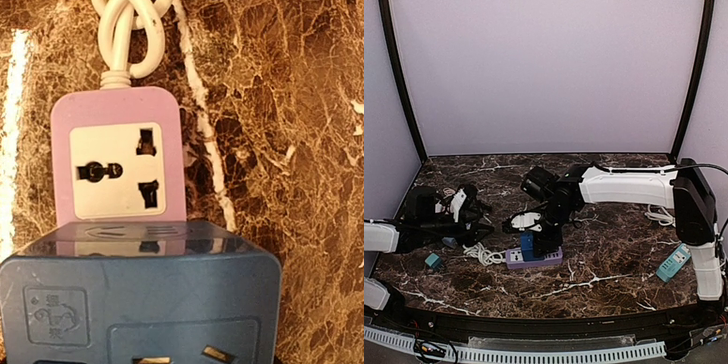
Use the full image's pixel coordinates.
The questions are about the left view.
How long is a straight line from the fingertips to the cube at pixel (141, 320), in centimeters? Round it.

Roughly 5 centimeters.

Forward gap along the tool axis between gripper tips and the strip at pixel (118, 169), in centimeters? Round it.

Roughly 4 centimeters.

